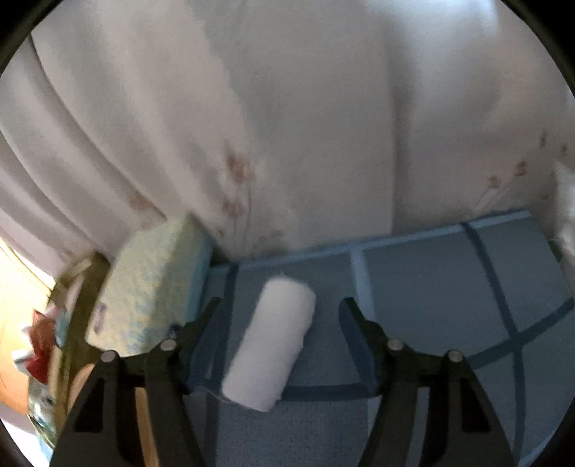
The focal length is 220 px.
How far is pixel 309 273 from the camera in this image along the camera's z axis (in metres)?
0.179

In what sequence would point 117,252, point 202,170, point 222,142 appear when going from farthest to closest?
1. point 117,252
2. point 202,170
3. point 222,142

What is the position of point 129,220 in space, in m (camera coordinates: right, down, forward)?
(-0.137, -0.022, 0.164)

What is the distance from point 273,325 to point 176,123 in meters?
0.131

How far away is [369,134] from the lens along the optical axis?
8.7cm

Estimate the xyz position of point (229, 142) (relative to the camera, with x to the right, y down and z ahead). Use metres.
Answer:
(-0.027, -0.053, 0.102)

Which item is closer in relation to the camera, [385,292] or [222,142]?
[222,142]

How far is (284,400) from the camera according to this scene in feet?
0.392

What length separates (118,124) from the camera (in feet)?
0.305

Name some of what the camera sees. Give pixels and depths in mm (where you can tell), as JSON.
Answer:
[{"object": "wooden floor", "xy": [13, 341]}, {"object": "white rolled cloth", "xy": [270, 343], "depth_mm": 124}, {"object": "yellow-and-blue sponge block", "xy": [151, 283]}, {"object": "blue checked tablecloth", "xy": [431, 287], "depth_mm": 136}]

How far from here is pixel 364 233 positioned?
0.149m

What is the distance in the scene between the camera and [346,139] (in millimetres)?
91

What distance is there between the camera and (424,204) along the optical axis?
0.126 meters

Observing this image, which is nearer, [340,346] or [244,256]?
[340,346]

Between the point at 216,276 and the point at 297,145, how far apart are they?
14.6 centimetres

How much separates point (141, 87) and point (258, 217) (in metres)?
0.113

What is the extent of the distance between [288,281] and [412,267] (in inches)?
3.91

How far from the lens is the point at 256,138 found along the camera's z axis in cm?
9.8
